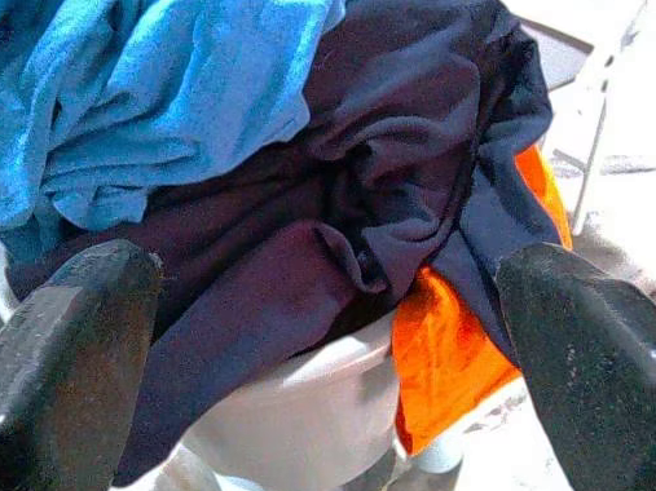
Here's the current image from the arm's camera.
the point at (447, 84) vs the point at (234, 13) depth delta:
0.030 m
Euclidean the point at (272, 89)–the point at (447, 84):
0.073 m
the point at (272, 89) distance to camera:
0.198 m
